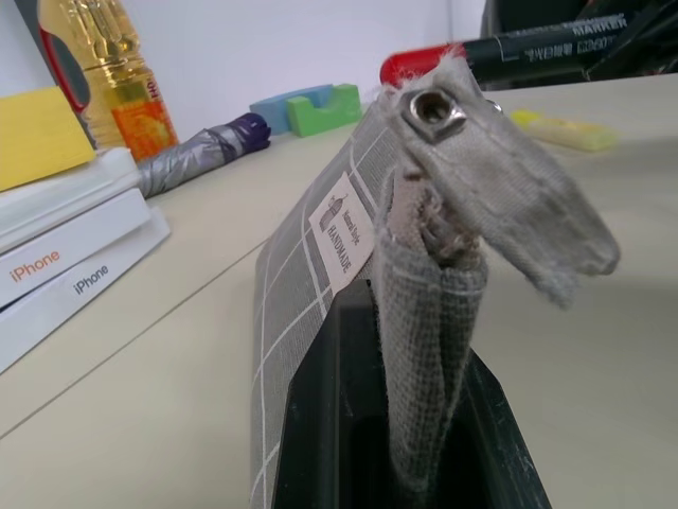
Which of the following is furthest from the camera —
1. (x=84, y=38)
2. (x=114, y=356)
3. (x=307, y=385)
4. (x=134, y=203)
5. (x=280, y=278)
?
(x=84, y=38)

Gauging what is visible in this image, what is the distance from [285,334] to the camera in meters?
0.146

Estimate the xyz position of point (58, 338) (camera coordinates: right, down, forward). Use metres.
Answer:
(-0.182, 0.054, 0.270)

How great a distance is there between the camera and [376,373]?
6.2 centimetres

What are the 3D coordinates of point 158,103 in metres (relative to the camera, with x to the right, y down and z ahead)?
(-0.238, -0.203, 0.552)

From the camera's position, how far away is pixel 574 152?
1.123ft

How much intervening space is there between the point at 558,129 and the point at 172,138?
1.545ft

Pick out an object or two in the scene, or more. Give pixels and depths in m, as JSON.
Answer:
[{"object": "small white label", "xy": [341, 230], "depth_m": 0.138}]

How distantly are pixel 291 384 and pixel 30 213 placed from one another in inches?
11.67

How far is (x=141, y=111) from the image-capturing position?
21.14 inches

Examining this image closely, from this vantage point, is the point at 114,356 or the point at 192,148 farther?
the point at 192,148

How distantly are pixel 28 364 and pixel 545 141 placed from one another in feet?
1.449

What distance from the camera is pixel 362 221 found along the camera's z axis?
12.8cm

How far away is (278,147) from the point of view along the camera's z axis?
1.970ft

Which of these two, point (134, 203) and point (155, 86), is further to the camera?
point (155, 86)

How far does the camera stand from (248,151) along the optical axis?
58.8cm

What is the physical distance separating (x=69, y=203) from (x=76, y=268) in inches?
1.90

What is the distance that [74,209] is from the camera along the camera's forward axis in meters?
0.303
